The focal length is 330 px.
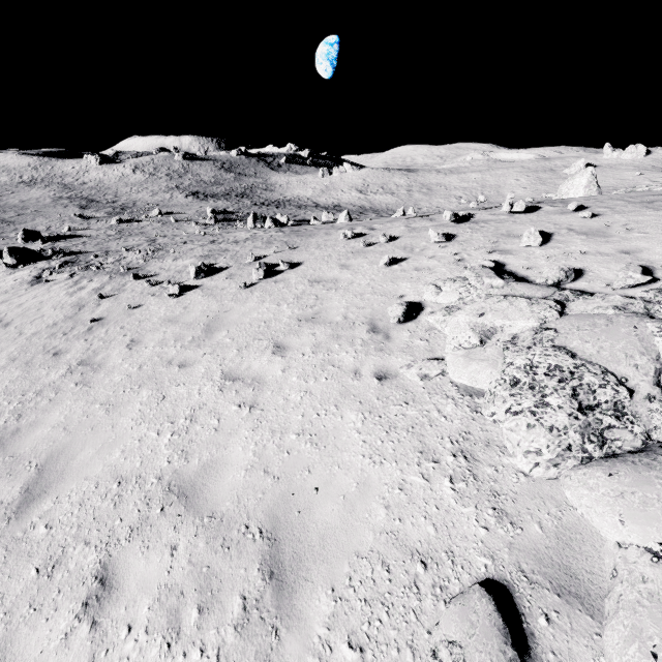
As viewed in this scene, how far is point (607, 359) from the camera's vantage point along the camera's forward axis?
161 inches

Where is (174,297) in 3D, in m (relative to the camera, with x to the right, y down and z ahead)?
(-5.06, -1.08, 10.68)

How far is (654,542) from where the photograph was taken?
8.84 feet

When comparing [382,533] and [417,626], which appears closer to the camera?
[417,626]

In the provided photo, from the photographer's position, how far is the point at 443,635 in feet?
8.63

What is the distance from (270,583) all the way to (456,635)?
1726mm

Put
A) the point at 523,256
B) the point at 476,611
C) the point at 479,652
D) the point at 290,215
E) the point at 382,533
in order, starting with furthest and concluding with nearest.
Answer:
the point at 290,215, the point at 523,256, the point at 382,533, the point at 476,611, the point at 479,652

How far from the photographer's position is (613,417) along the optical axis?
142 inches

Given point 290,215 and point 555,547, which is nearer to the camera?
point 555,547

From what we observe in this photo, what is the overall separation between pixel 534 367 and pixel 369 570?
10.1 feet

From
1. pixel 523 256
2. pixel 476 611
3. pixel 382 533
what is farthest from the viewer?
pixel 523 256

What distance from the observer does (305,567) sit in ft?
10.9

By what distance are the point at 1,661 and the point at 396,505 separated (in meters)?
4.11

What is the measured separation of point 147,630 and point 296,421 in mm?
2640

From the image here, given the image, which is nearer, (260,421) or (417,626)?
(417,626)

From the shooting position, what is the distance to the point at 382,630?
2.80m

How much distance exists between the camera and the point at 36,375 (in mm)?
7602

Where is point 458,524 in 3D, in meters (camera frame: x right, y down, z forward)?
(1.28, 1.95, 3.32)

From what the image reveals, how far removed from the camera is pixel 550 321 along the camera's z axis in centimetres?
496

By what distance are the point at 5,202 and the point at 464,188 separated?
81.1 meters

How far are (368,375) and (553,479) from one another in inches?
106

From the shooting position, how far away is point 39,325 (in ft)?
34.1

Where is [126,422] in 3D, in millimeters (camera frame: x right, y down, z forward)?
(-3544, 1588, 5742)
